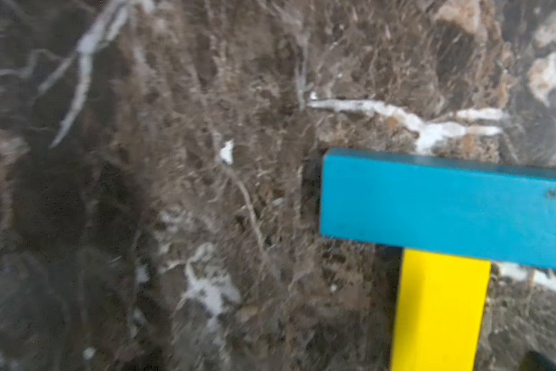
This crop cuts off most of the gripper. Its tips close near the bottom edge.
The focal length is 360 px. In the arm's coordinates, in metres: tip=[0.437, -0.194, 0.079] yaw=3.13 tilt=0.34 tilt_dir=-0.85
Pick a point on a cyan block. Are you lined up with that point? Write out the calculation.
Cyan block: pixel (477, 210)
Spot straight below the gripper: (362, 261)
Offset right in the picture ≈ 0.041 m
Offset up in the picture ≈ 0.029 m
Picture right, in the arm's axes = (cos(yaw), sin(yaw)) = (cos(3.13), sin(3.13)) = (-1.000, 0.012)
Picture up, in the arm's axes = (-sin(yaw), cos(yaw)) = (-0.012, -1.000)
Move = offset right × picture right + offset up × picture up = 0.041 × (-1.000, 0.012) + 0.029 × (-0.012, -1.000) = (-0.041, -0.029) m
Goal = tip + move = (0.437, -0.194) + (-0.041, -0.029) = (0.396, -0.223) m
Length of the move = √((-0.041)² + (-0.029)²) = 0.050 m
Lined up (within 0.02 m)? 0.050 ≥ 0.02, so no
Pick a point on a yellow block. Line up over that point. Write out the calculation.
Yellow block: pixel (442, 295)
Spot straight below the gripper: (362, 261)
Offset right in the picture ≈ 0.031 m
Offset up in the picture ≈ -0.003 m
Picture right, in the arm's axes = (cos(yaw), sin(yaw)) = (cos(3.13), sin(3.13)) = (-1.000, 0.012)
Picture up, in the arm's axes = (-sin(yaw), cos(yaw)) = (-0.012, -1.000)
Move = offset right × picture right + offset up × picture up = 0.031 × (-1.000, 0.012) + (-0.003) × (-0.012, -1.000) = (-0.031, 0.003) m
Goal = tip + move = (0.437, -0.194) + (-0.031, 0.003) = (0.406, -0.191) m
Length of the move = √((-0.031)² + 0.003²) = 0.031 m
Lined up before the move (within 0.02 m)? 0.031 ≥ 0.02, so no
